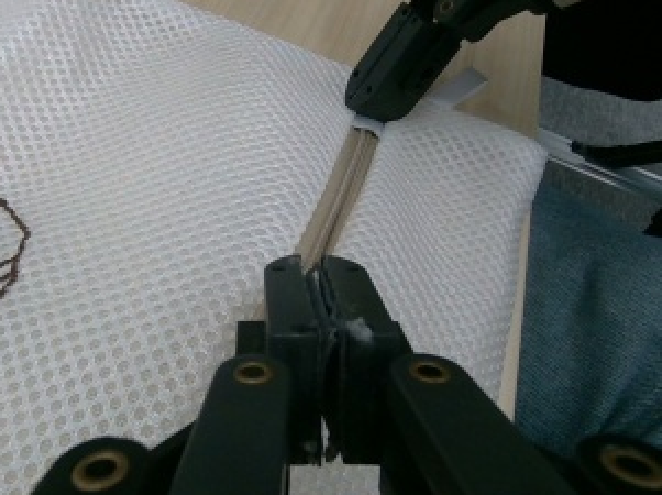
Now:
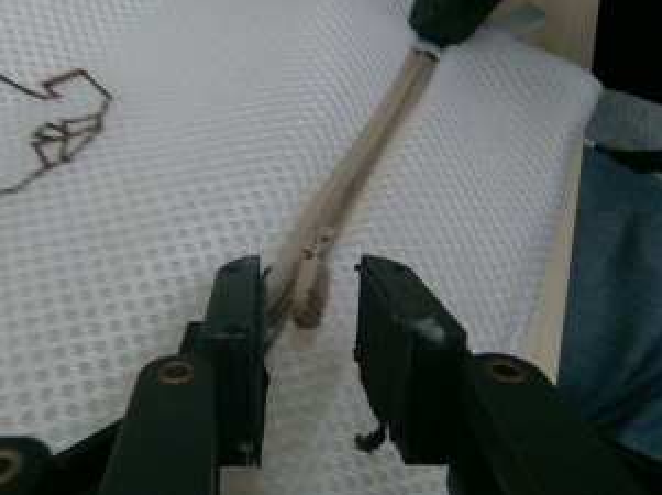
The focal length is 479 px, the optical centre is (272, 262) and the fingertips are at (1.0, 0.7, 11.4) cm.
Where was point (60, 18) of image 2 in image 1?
out of view
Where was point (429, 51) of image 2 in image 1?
[370, 129]
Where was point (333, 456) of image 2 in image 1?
out of view
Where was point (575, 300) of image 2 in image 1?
[541, 351]
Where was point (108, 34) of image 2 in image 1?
[29, 152]
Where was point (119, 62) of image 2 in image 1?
[41, 184]
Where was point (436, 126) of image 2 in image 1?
[385, 210]
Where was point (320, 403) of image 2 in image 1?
out of view
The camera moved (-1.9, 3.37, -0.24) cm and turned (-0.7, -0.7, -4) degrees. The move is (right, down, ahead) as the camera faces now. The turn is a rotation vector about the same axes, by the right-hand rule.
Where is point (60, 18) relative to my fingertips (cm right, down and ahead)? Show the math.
In image 1: out of view, so can't triangulate
Depth: about 16.1 cm
Right of the camera = (x - centre x) * depth / focal length = (60 - 272) * 16.1 / 479 = -7.1 cm
Down from the camera = (y - centre y) * depth / focal length = (18 - 262) * 16.1 / 479 = -8.2 cm
Offset = (right, down, depth) - fingertips = (-7.1, -8.2, 16.1) - (1.0, 0.7, 11.4) = (-8.1, -8.9, 4.7) cm
Between the fingers? no
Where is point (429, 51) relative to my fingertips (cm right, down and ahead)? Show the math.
In image 1: (370, 129)
Lens distortion: small
Corrected for the turn = (370, 129) rotated by (0.7, 0.7, 4) degrees = (386, 130)
Disparity in y = 130 - 51 = 79 px
Pixels from centre = 130 - 262 = -132 px
Depth = (focal length * move down - pixels from centre * move ahead) / disparity = (479 * 3.37 - (-132) * (-0.24)) / 79 = (1614.23 - 31.68) / 79 = 1582.55 / 79 = 20.0 cm
Right of the camera = (x - centre x) * depth / focal length = (429 - 272) * 20.0 / 479 = 6.6 cm
Down from the camera = (y - centre y) * depth / focal length = (51 - 262) * 20.0 / 479 = -8.8 cm
Offset = (right, down, depth) - fingertips = (6.6, -8.8, 20.0) - (1.0, 0.7, 11.4) = (5.6, -9.5, 8.6) cm
Between the fingers? no
